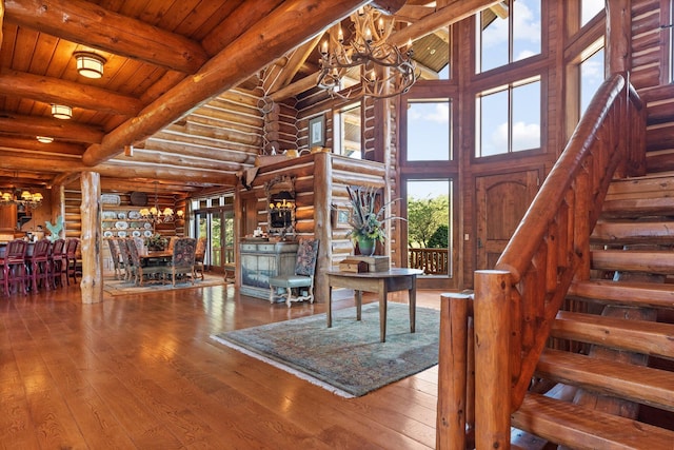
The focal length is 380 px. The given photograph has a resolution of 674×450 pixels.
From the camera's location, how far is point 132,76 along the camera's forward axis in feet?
13.3

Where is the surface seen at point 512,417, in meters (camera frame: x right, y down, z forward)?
(0.84, 0.93, 1.82)

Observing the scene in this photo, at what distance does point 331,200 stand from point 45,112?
459 centimetres

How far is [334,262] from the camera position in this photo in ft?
24.6

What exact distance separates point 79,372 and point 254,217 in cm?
636

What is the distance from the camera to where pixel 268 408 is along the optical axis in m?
2.69

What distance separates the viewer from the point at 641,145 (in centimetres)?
363

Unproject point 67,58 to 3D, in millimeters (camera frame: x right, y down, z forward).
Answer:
(-2589, -1601, 3641)

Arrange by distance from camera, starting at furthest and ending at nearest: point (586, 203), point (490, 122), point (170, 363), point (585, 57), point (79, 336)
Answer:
point (490, 122)
point (585, 57)
point (79, 336)
point (170, 363)
point (586, 203)

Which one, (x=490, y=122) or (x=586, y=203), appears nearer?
(x=586, y=203)

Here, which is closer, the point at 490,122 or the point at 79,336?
the point at 79,336

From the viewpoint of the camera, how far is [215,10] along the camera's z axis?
9.27 ft

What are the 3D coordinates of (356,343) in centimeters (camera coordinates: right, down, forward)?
(21, 129, 414)

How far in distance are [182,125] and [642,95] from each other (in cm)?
811

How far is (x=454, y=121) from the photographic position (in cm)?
828

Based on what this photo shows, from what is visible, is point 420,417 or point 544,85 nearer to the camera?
point 420,417

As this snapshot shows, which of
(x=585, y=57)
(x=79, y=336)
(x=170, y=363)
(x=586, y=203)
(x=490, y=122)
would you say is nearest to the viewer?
(x=586, y=203)

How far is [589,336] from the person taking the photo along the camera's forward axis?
2.05 m

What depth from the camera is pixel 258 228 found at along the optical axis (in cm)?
892

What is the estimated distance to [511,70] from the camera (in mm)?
7543

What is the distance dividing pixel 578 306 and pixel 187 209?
13238 millimetres

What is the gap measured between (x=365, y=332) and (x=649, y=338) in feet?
9.98

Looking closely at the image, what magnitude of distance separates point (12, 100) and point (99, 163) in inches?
91.5
